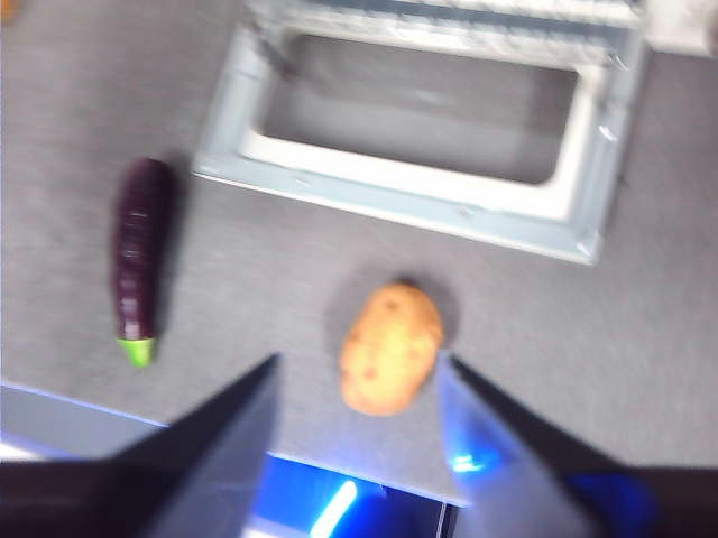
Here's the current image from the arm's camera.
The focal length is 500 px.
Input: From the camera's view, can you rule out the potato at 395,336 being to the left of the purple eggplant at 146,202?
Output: Yes
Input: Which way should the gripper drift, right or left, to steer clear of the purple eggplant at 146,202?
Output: Right
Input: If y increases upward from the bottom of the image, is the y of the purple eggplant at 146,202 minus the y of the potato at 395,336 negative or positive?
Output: Positive
